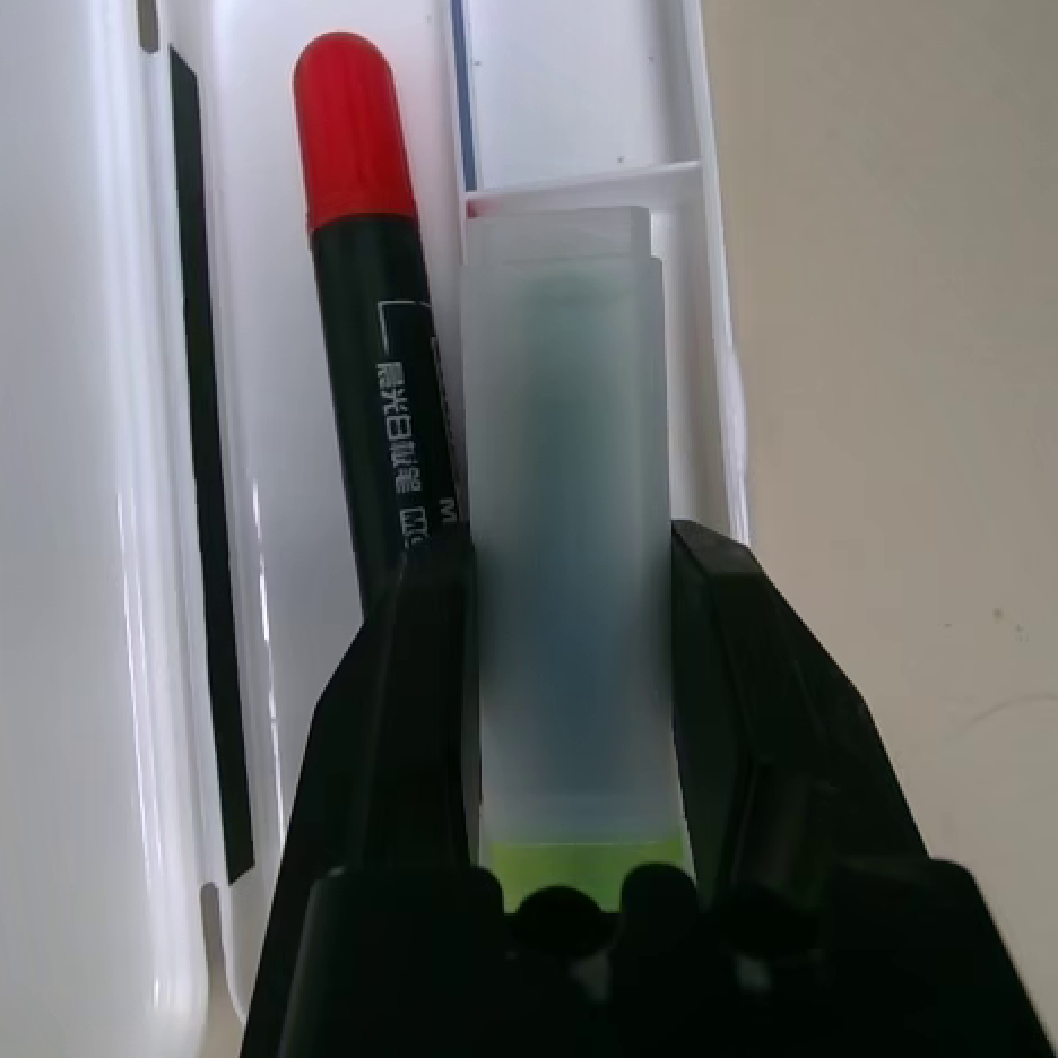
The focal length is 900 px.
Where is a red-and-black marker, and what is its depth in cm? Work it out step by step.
Location: (392, 414)
Opposite edges: (324, 323), (429, 308)
Apparent size = √((429 - 324)² + (323 - 308)²) = 106 px
True size ≈ 1.7 cm
Distance from the camera = focal length × true size / apparent size = 900 × 1.7 / 106 = 14.4 cm
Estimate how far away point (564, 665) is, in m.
0.105
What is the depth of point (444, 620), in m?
0.093
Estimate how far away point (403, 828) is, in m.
0.070
